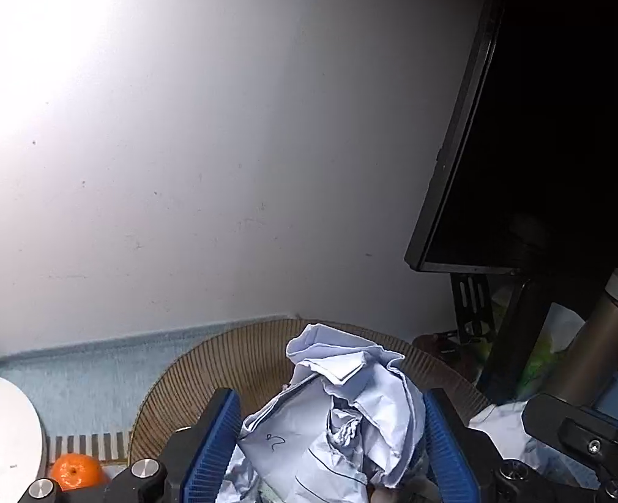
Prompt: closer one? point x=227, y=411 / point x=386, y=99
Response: point x=227, y=411

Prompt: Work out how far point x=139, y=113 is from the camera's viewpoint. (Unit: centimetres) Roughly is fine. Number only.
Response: 23

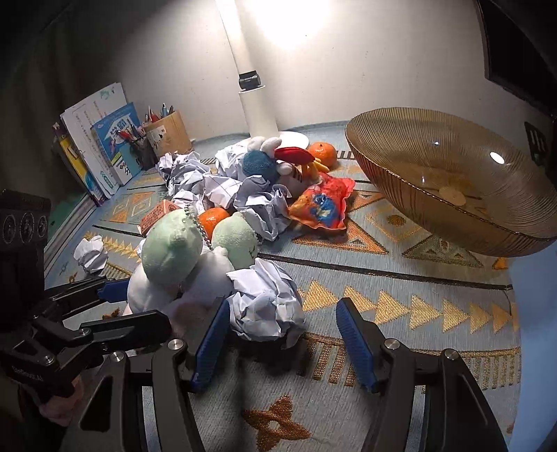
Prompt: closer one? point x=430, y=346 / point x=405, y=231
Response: point x=430, y=346

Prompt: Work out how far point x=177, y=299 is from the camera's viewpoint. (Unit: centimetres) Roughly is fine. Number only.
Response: 12

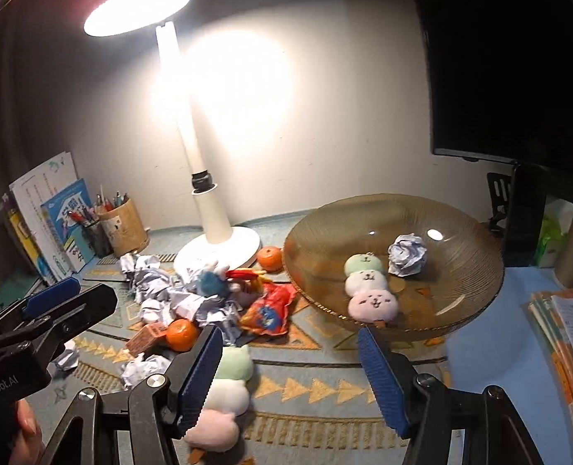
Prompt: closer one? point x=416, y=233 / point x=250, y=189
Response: point x=416, y=233

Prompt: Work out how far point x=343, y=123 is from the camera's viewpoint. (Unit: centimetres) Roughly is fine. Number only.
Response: 39

